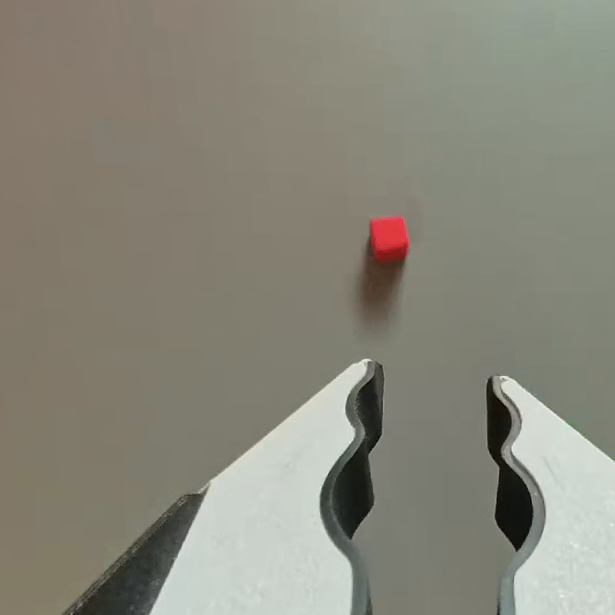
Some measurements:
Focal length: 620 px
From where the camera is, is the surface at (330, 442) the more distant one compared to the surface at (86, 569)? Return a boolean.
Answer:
False
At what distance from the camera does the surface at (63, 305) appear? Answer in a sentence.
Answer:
That's 20.6 centimeters.
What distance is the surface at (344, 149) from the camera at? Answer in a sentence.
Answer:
It's 21.6 centimeters away.
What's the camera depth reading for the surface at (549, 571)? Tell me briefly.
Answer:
About 7.1 centimeters.
